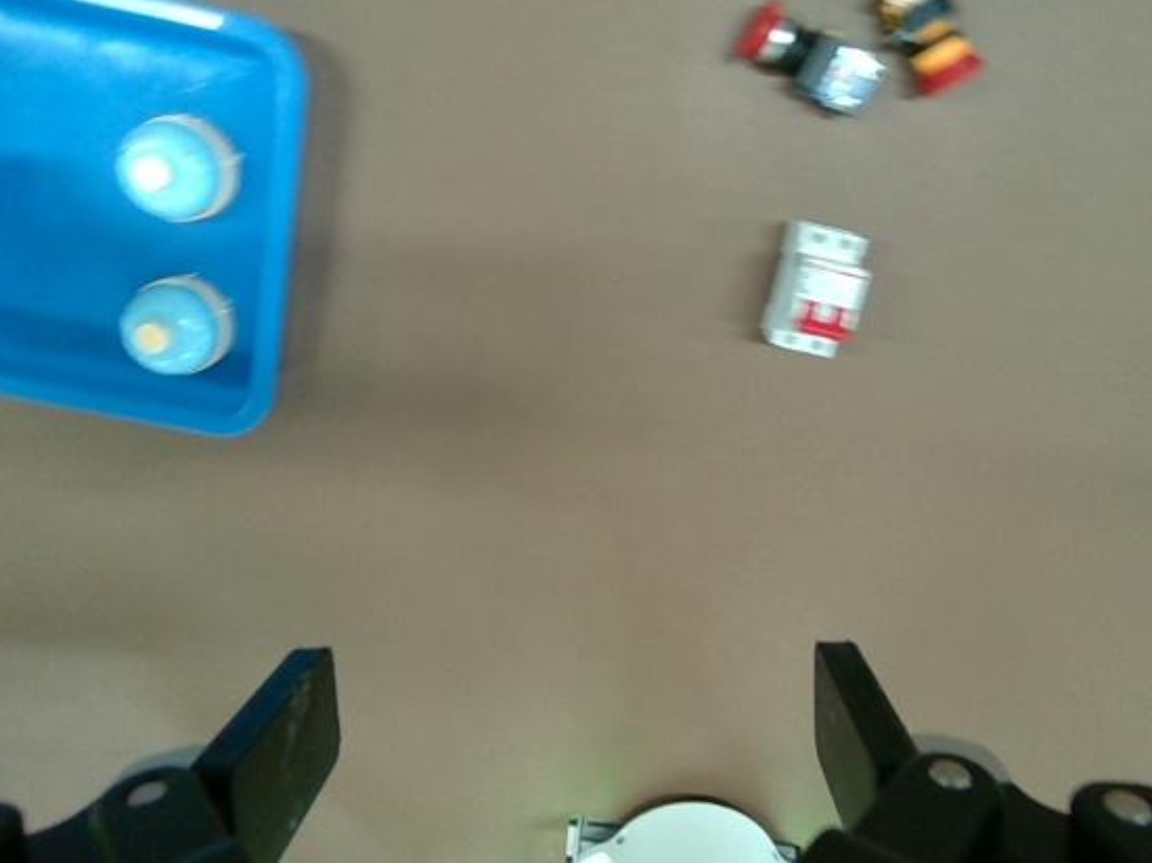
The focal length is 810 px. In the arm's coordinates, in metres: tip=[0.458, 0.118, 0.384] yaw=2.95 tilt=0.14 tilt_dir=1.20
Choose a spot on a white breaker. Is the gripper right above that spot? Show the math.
White breaker: at (822, 281)
Going straight down, the gripper lands at: (620, 304)
Offset right in the picture ≈ 0.119 m
Offset up in the picture ≈ 0.024 m
Picture right, in the arm's axes = (cos(yaw), sin(yaw)) = (cos(2.95), sin(2.95)) = (-0.982, 0.190)
Picture up, in the arm's axes = (-sin(yaw), cos(yaw)) = (-0.190, -0.982)
Move = offset right × picture right + offset up × picture up = 0.119 × (-0.982, 0.190) + 0.024 × (-0.190, -0.982) = (-0.121, -0.001) m
Goal = tip + move = (0.458, 0.118) + (-0.121, -0.001) = (0.337, 0.117) m
Length of the move = √((-0.121)² + (-0.001)²) = 0.121 m
Lined up (within 0.02 m)? 0.121 ≥ 0.02, so no
